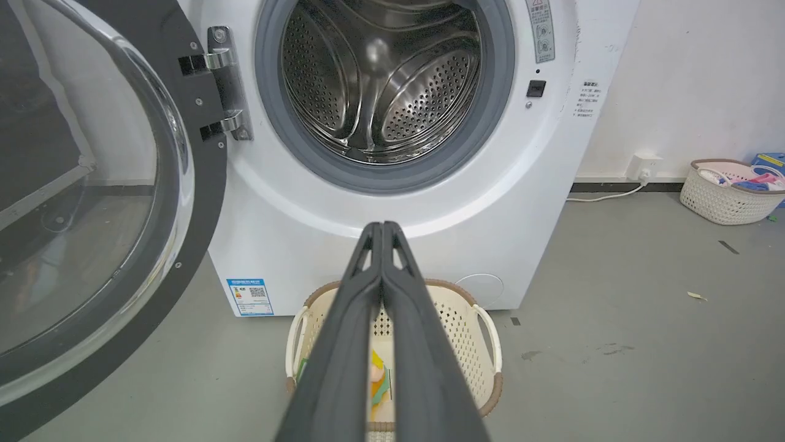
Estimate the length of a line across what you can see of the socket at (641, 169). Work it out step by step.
Physical span: about 10.2 cm
Edge pixels: (638, 180), (648, 152)
Span in pixels = sqrt((648 - 638)^2 + (180 - 152)^2) = 30 px
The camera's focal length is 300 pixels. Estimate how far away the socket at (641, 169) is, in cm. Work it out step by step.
Distance from the camera = focal length * physical span / span in pixels = 300 * 10.2 / 30 = 102.0 cm
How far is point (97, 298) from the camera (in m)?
0.28
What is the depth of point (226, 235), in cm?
49.5
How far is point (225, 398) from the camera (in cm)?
51.5
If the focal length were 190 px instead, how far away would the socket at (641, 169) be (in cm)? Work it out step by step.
Distance from the camera = focal length * physical span / span in pixels = 190 * 10.2 / 30 = 64.6 cm
